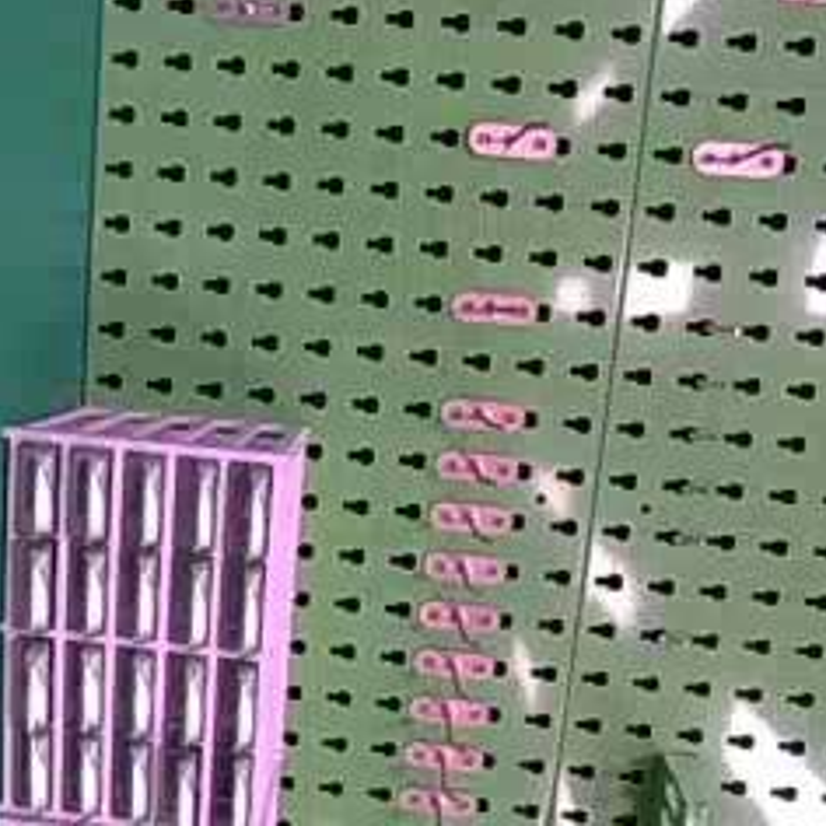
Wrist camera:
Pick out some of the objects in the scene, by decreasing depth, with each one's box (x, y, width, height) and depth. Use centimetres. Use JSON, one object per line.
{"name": "pink pegboard hook", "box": [406, 742, 84, 32], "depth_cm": 75.8}
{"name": "pink pegboard hook", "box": [410, 696, 87, 32], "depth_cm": 75.3}
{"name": "pink pegboard hook", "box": [413, 648, 84, 34], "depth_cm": 74.5}
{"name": "pink pegboard hook", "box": [416, 602, 92, 35], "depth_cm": 73.7}
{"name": "pink pegboard hook", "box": [424, 553, 87, 35], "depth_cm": 73.2}
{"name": "pink pegboard hook", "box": [430, 500, 88, 39], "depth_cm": 72.5}
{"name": "pink pegboard hook", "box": [438, 452, 94, 34], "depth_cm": 71.9}
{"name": "pink pegboard hook", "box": [441, 399, 95, 35], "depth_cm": 71.3}
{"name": "pink pegboard hook", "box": [452, 290, 90, 36], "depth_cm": 69.8}
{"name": "pink pegboard hook", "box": [466, 122, 94, 42], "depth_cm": 67.5}
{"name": "pink pegboard hook", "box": [693, 140, 105, 42], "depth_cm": 66.7}

